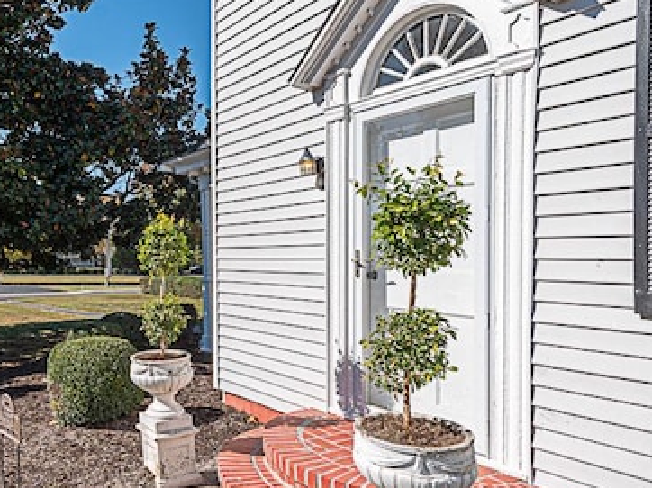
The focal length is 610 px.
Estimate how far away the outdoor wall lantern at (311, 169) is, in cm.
469.5
